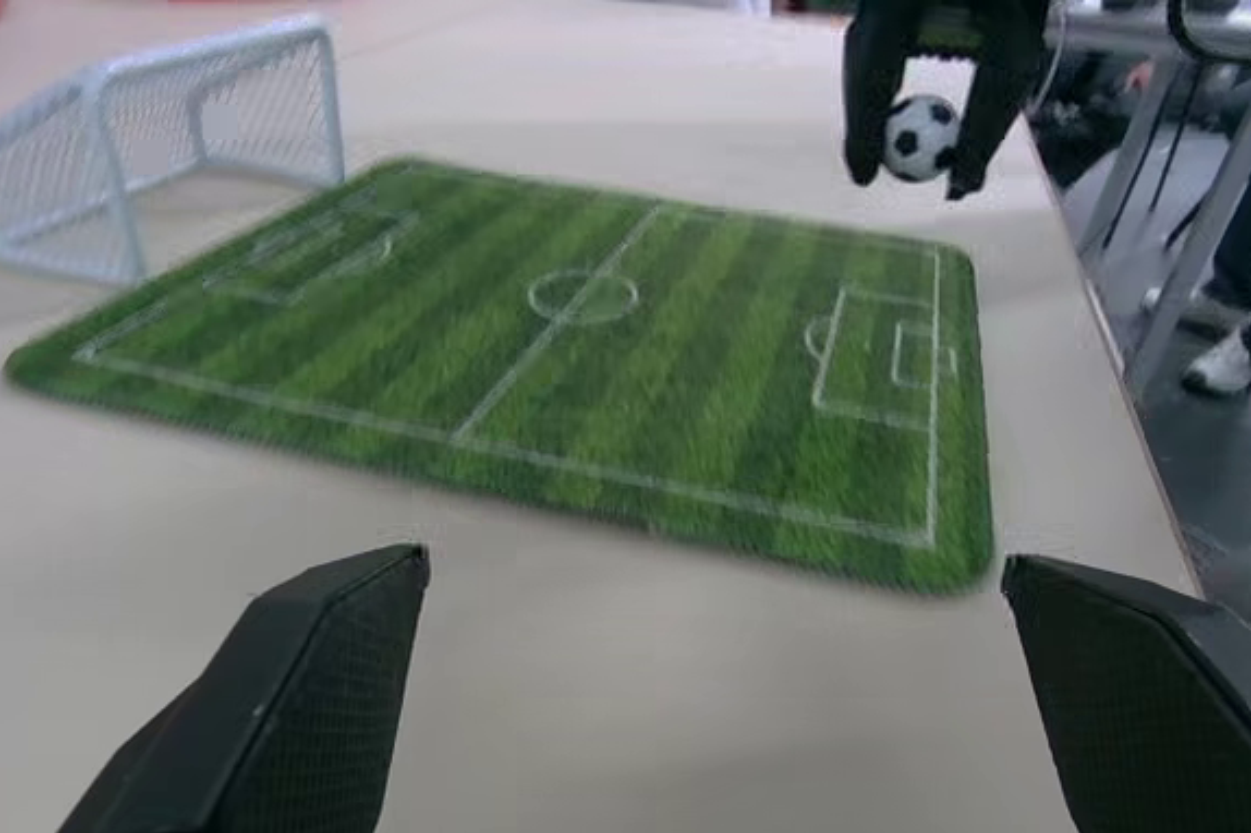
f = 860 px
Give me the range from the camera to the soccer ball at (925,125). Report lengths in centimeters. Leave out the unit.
23.6

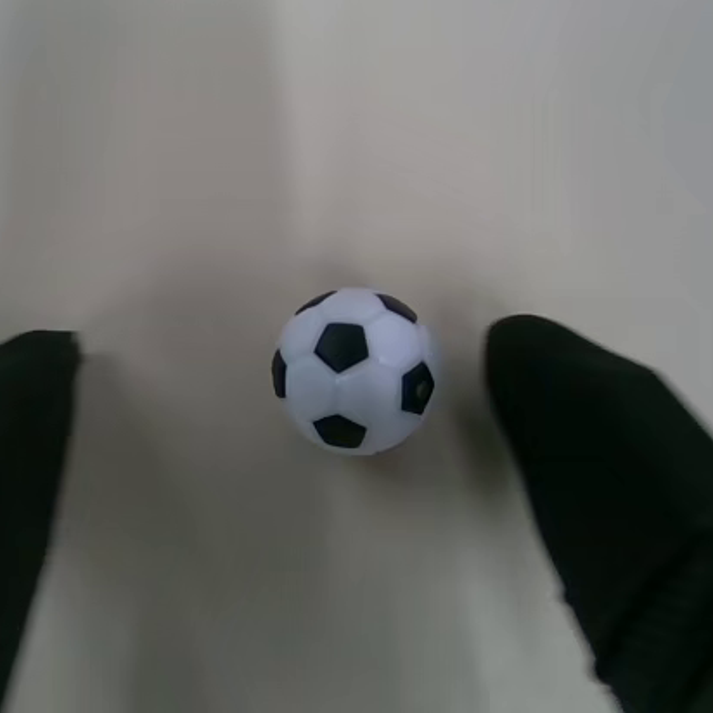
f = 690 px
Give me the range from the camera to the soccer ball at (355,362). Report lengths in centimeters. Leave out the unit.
9.0

